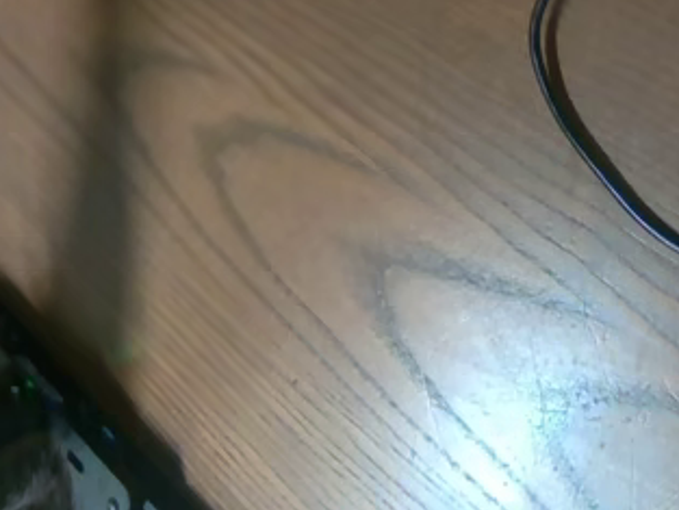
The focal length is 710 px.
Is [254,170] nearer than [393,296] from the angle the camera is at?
No

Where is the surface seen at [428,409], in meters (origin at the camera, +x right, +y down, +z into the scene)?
(0.038, 0.065, 0.298)

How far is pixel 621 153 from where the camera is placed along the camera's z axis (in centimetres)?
24.7

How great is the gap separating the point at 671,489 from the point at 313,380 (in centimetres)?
16.0

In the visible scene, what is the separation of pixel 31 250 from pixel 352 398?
247 mm

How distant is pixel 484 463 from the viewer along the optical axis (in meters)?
0.284

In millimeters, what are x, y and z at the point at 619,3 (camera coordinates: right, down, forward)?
(101, -91, 244)

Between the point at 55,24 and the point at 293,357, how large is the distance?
25.4 cm

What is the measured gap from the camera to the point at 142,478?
0.381m

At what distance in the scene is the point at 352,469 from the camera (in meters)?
0.322

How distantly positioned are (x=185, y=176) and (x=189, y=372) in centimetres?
10.2

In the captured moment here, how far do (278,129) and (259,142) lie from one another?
1.3 cm

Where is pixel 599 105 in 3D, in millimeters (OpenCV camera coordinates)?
(96, -55, 250)

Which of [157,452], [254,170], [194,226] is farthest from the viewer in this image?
[157,452]

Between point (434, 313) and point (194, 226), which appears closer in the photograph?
point (434, 313)

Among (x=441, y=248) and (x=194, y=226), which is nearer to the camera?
(x=441, y=248)

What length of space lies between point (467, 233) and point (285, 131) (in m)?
0.105

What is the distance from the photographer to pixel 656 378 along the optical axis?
0.799 feet

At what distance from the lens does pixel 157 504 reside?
0.372 metres

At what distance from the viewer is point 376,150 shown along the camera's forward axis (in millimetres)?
306

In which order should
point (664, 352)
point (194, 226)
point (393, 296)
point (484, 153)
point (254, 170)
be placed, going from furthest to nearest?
point (194, 226)
point (254, 170)
point (393, 296)
point (484, 153)
point (664, 352)

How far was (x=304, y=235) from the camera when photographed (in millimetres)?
332

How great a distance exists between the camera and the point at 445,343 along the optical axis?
0.958 ft
